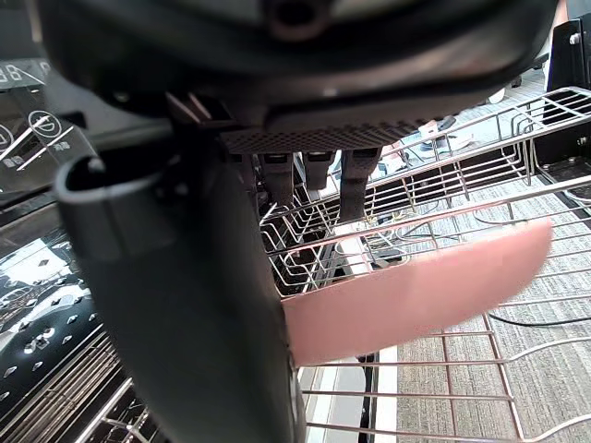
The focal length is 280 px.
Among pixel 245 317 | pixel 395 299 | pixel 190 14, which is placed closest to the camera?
pixel 190 14

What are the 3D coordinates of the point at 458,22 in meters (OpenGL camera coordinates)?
(0.026, 0.032, -0.045)

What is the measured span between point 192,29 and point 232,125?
0.02 m

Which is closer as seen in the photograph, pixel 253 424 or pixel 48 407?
pixel 253 424

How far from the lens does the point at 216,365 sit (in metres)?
0.06

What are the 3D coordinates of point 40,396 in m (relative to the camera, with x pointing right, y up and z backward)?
(-0.166, -0.110, -0.175)

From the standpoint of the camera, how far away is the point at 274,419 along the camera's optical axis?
0.08m

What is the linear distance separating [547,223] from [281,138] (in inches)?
4.42

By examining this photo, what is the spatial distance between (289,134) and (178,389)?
6.7 cm

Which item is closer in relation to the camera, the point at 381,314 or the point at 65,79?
the point at 65,79

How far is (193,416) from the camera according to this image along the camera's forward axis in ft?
0.22

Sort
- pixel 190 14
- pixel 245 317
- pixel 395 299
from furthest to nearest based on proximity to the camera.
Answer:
pixel 395 299 > pixel 245 317 > pixel 190 14

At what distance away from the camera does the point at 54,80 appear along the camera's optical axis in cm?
5.5

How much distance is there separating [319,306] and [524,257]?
0.08 metres

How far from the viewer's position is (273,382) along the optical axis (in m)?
0.08

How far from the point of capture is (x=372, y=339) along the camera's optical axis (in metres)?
0.11

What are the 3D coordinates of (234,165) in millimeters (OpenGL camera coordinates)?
(-17, 15, -72)

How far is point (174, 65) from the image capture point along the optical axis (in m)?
0.05

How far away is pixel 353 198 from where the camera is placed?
12.9cm

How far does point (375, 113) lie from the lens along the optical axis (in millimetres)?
64

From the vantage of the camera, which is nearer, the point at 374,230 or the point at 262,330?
the point at 262,330

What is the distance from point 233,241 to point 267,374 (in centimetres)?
4.0

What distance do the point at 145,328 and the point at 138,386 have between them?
0.02m
